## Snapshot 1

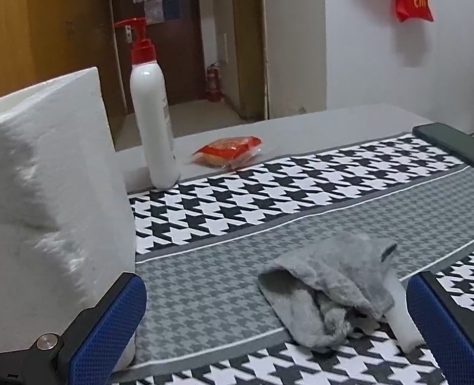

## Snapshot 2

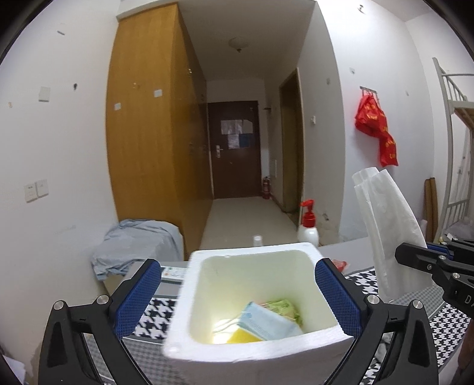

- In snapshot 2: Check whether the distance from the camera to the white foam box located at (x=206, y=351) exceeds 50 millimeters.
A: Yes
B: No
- A: Yes
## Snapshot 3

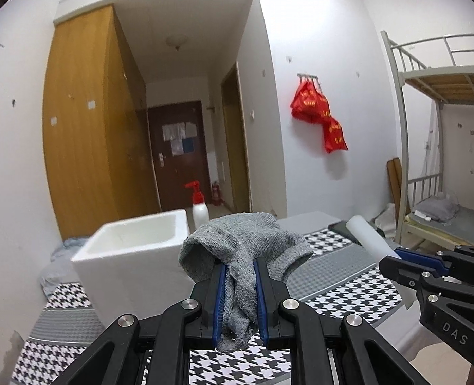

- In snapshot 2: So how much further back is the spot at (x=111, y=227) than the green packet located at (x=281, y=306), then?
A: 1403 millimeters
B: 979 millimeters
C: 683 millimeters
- B: 979 millimeters
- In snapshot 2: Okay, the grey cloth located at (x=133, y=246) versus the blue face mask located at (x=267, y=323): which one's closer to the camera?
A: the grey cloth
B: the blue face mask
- B: the blue face mask
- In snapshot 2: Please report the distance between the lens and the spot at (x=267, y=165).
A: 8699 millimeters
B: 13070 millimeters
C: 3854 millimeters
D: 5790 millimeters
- C: 3854 millimeters
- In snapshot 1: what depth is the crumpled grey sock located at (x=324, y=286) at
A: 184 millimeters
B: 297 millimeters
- A: 184 millimeters
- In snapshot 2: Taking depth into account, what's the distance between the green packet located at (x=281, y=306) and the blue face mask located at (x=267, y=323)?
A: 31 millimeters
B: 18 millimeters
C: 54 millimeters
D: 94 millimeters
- C: 54 millimeters
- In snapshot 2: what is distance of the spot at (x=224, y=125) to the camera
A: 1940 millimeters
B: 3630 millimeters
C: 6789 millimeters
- B: 3630 millimeters
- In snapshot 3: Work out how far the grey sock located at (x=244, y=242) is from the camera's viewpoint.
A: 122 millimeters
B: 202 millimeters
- A: 122 millimeters
